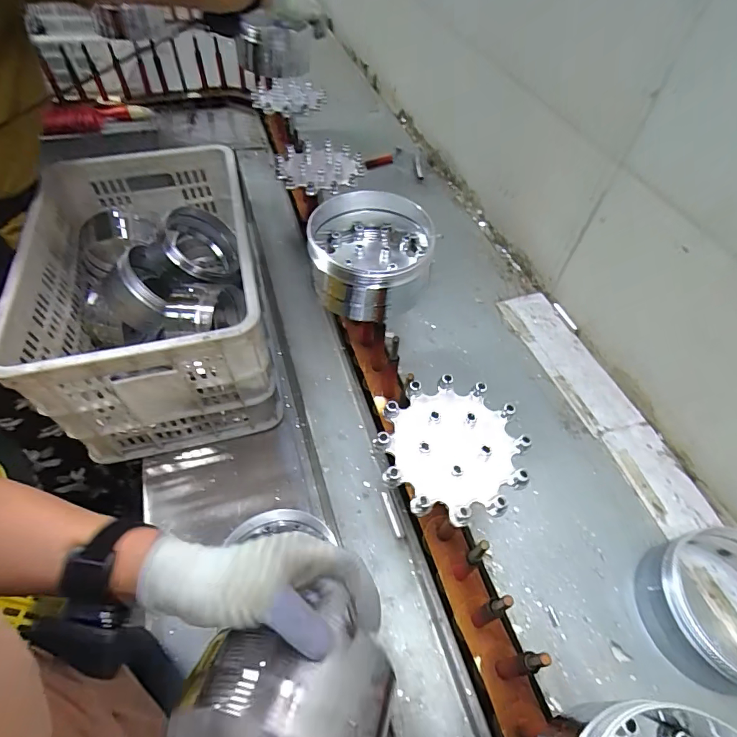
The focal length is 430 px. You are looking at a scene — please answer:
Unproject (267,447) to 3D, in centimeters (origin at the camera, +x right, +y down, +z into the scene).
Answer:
(-18.9, 14.8, 80.3)

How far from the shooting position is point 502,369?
2.335 feet

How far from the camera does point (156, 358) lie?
586 millimetres

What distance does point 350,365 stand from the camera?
2.338ft

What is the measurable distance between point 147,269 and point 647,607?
0.974 metres

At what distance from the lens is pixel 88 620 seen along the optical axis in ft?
1.020

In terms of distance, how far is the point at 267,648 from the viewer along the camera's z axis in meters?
0.309

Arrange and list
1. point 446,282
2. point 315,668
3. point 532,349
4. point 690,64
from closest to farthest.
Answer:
point 315,668
point 690,64
point 532,349
point 446,282

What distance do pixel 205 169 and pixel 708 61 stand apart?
0.833 m

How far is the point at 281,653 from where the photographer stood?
0.307 metres

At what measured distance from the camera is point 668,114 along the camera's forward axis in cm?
52.5

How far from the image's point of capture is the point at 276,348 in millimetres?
928

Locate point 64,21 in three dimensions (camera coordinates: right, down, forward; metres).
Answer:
(-0.947, -1.081, 1.331)

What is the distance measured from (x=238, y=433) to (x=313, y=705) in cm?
55.7

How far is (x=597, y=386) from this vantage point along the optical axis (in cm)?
69.7

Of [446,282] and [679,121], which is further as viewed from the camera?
[446,282]

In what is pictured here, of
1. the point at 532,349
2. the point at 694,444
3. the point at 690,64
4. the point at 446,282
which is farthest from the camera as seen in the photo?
the point at 446,282

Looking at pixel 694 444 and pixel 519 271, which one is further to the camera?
pixel 519 271

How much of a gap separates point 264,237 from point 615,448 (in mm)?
763

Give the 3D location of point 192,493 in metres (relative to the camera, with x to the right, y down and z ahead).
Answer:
(-0.306, 0.217, 0.742)

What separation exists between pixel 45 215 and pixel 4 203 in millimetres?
98

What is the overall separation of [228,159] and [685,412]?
96.5cm

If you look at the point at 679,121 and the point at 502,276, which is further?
the point at 502,276
